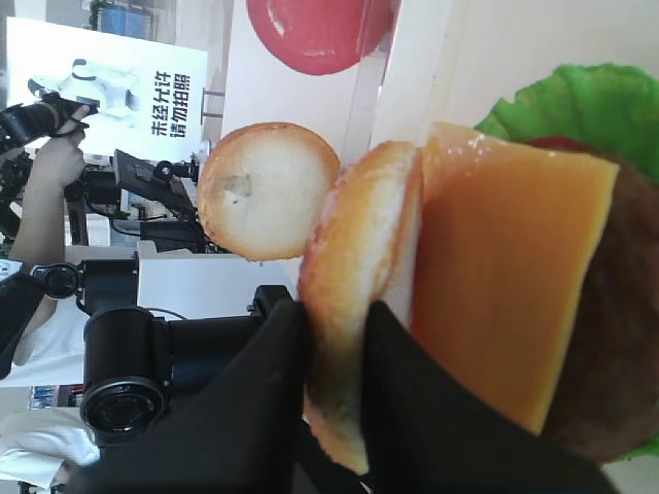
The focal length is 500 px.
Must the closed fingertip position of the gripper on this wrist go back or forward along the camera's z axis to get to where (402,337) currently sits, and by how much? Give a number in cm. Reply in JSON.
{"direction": "back", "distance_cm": 2.4}

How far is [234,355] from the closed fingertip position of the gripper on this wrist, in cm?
35.4

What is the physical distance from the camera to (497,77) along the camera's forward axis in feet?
0.70

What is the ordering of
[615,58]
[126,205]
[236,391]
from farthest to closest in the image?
1. [126,205]
2. [615,58]
3. [236,391]

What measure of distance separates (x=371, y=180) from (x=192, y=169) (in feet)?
4.04

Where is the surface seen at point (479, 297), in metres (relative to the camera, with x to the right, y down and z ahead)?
(0.043, 0.020, 0.149)

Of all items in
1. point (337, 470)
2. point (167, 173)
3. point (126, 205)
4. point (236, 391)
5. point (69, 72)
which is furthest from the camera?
point (69, 72)

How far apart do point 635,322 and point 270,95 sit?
1.533 ft

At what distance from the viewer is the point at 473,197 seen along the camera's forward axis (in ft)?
0.50

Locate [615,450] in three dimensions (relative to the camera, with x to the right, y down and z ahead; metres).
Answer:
(0.069, 0.054, 0.124)

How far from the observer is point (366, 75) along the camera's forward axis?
272mm

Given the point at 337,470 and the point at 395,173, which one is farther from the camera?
the point at 337,470

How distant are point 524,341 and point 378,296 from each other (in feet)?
0.15

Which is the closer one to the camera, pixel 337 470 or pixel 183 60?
pixel 337 470

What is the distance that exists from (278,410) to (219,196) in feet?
0.81

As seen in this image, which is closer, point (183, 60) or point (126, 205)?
point (126, 205)

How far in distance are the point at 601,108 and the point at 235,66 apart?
0.58 meters

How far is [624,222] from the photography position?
0.380 ft

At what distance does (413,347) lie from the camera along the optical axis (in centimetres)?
9.4

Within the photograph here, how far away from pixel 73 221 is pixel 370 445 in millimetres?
1650

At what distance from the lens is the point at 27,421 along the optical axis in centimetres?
359.5

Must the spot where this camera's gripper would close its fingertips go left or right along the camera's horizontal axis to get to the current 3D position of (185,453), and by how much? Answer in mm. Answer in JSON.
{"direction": "left", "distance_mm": 17}

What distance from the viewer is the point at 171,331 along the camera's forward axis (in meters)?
0.45

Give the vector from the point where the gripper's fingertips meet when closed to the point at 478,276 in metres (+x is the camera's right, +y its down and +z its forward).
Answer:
(0.044, -0.012, 0.027)

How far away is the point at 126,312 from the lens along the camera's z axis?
461mm

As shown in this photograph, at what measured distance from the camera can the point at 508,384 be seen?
0.14 meters

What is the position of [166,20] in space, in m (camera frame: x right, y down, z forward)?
(-1.345, -1.709, 4.099)
